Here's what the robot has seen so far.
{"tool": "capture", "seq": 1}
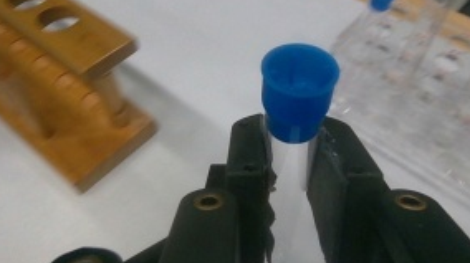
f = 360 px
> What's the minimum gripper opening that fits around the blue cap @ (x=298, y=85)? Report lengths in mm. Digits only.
13
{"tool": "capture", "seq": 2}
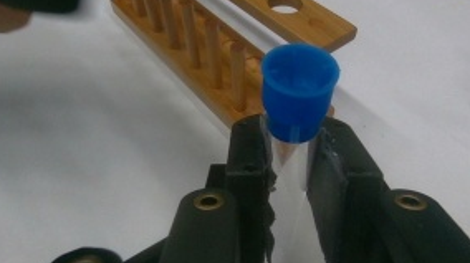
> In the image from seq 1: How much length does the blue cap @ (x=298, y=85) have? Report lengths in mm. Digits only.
20
